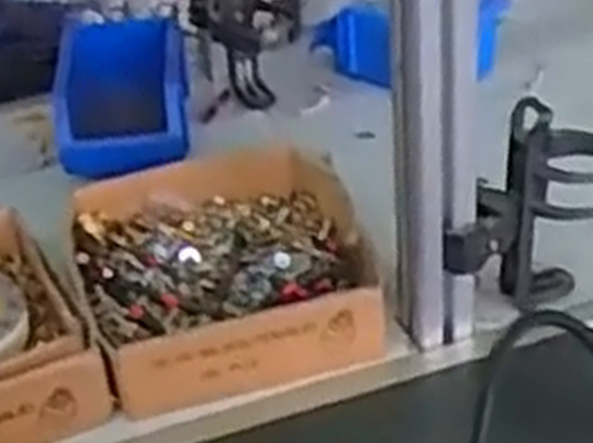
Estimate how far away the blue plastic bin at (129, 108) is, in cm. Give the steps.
Edge pixels: (118, 19), (118, 176)
True span ≈ 12.7 cm
Span in pixels = 176 − 19 = 157 px
Focal length ≈ 1270 px
Depth = focal length × true span ÷ span in pixels = 1270 × 12.7 ÷ 157 = 102.7 cm
